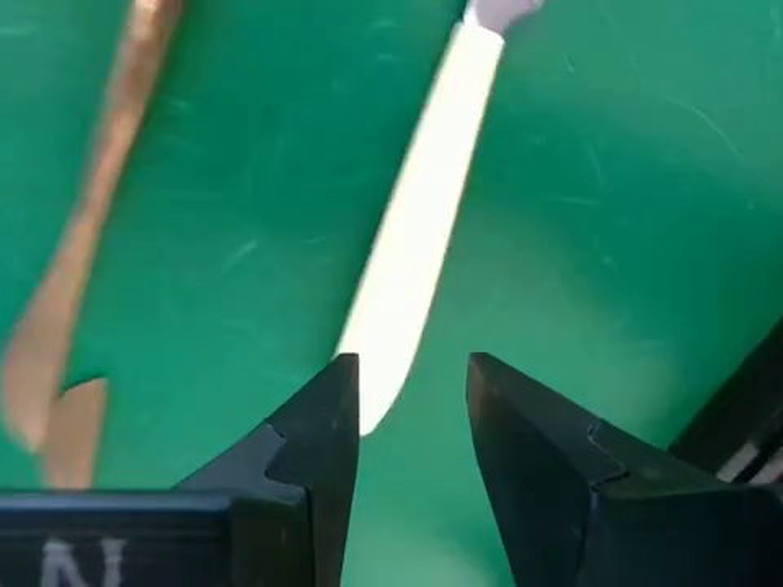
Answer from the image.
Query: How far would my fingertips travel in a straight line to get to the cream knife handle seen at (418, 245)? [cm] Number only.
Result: 3.8
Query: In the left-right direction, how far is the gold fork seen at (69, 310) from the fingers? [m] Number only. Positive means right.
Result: -0.093
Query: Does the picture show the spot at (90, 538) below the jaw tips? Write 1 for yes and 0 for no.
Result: 1
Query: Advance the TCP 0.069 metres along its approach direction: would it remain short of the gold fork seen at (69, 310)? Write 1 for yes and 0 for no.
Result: 0
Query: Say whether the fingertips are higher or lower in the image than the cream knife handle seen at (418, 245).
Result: lower
